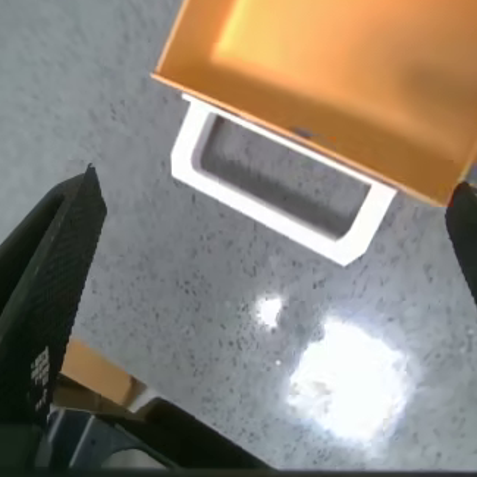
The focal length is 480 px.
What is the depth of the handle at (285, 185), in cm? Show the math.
Real span ~ 14.5 cm
Endpoints: (179, 133), (375, 230)
Span in the image = sqrt((375 - 179)**2 + (230 - 133)**2) = 219 px
Depth = focal length * real span / span in the image = 480 * 14.5 / 219 = 31.8 cm
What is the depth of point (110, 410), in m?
0.477
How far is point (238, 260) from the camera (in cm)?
35.9
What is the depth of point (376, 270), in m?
0.326
